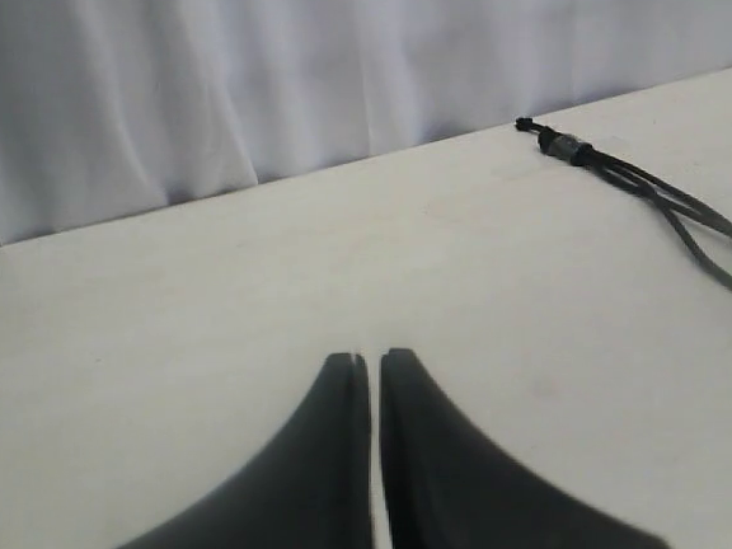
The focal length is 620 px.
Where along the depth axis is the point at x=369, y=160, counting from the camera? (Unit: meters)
0.692 meters

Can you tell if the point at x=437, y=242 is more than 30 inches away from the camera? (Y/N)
N

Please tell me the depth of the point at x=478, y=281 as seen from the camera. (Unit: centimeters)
47.2 centimeters

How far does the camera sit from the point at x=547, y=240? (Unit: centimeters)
50.4 centimeters

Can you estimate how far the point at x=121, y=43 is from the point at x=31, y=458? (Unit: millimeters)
368 millimeters

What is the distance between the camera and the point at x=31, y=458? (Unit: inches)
15.3 inches

